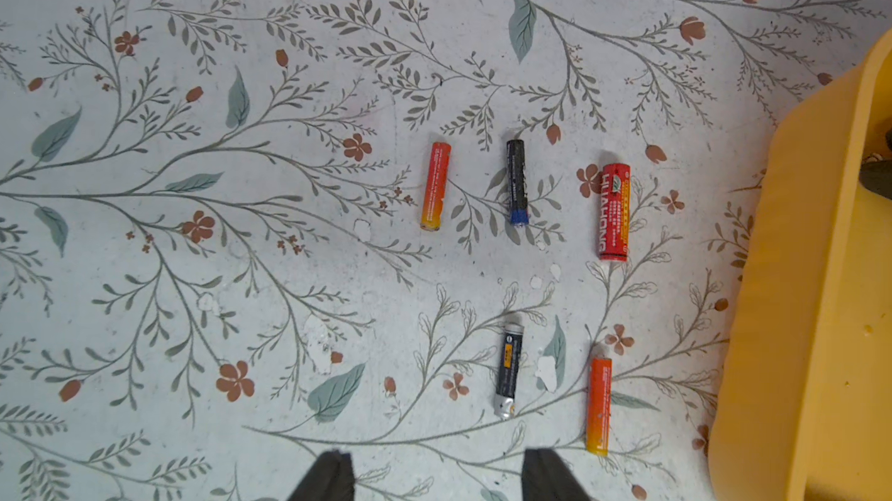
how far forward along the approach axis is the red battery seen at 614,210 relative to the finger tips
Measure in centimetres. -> 13.7
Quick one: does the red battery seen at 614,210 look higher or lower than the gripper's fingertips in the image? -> higher
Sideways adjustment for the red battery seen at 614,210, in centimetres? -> right by 8.5
